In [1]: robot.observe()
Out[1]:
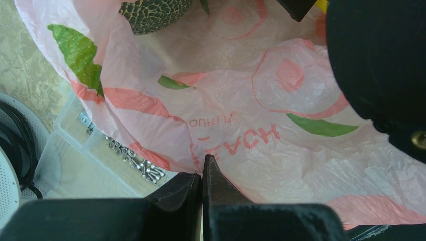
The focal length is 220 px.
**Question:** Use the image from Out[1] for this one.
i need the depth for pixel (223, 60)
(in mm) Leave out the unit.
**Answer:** 237

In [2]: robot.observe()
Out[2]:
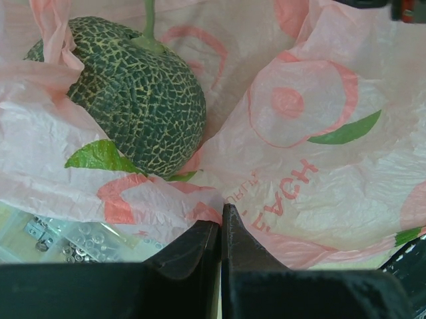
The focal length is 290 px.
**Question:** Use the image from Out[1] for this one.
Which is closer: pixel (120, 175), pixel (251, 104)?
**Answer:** pixel (251, 104)

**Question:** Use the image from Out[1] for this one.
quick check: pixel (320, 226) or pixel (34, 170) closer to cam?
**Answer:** pixel (320, 226)

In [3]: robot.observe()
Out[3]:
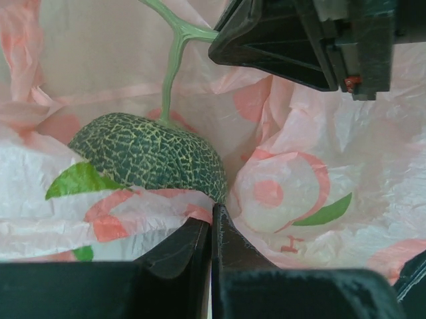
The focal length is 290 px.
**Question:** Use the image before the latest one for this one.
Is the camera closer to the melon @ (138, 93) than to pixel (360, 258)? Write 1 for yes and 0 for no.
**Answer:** 1

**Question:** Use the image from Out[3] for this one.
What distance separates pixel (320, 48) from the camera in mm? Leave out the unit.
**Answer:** 111

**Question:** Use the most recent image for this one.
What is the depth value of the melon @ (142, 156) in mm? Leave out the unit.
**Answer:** 162

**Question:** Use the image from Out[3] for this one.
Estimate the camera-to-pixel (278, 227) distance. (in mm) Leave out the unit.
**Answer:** 231

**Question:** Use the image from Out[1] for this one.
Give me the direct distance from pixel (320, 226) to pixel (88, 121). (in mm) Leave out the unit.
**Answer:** 323

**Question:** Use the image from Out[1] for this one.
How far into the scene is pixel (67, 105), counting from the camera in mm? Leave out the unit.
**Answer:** 281

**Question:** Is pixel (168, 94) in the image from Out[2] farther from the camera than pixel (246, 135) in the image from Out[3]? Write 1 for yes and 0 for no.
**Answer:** 0

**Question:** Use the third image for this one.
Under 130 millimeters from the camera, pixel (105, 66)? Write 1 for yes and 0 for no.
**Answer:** 0

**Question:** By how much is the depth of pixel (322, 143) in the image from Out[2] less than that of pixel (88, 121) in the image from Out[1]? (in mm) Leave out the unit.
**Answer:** 75

